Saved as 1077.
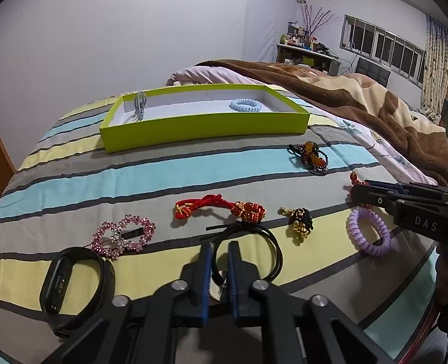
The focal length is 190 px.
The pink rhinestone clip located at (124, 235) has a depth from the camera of 12.4 centimetres.
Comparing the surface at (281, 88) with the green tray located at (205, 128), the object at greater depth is the surface at (281, 88).
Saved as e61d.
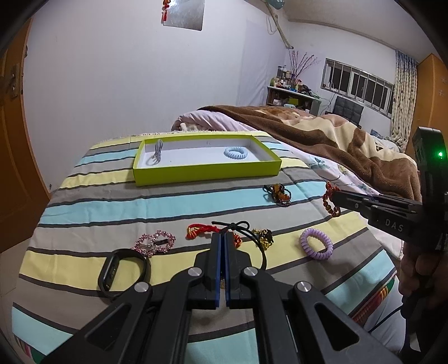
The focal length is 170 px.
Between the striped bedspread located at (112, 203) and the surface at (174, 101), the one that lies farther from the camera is the surface at (174, 101).
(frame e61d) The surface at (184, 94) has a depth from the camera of 132.9 centimetres.
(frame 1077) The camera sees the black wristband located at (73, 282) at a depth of 9.1 centimetres.
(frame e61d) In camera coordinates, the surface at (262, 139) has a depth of 49.9 centimetres.
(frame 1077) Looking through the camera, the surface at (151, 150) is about 20.9 centimetres away.
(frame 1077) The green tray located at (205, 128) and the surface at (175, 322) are 20.0 centimetres apart.
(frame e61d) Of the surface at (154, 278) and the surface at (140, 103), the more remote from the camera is the surface at (140, 103).
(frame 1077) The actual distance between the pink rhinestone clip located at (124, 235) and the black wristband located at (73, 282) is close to 5.5 centimetres.
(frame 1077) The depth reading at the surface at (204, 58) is 137.5 centimetres.
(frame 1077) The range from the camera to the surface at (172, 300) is 6.3 centimetres.
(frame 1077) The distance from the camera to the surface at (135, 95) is 29.6 centimetres.
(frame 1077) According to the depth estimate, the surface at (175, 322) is 5.9 centimetres from the camera.
